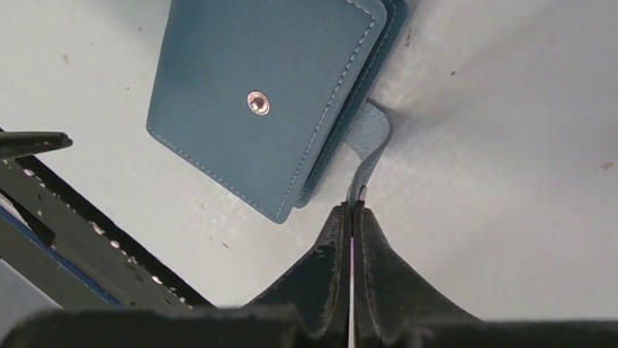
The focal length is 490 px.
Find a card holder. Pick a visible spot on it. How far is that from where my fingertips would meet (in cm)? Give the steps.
Where the fingertips would meet: at (352, 215), depth ≈ 14.9 cm
Card holder: at (285, 24), depth ≈ 14.7 cm
Forward = object depth - fingertip depth = 14.7 - 14.9 = -0.2 cm
Right of the fingertips ≈ -2.0 cm
Down from the fingertips ≈ -5.8 cm
Distance = √(forward² + right² + down²) = √((-0.2)² + (-2.0)² + (-5.8)²) = 6.1 cm
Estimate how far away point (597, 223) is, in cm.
16.7
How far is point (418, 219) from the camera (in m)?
0.196
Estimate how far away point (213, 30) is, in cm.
16.2
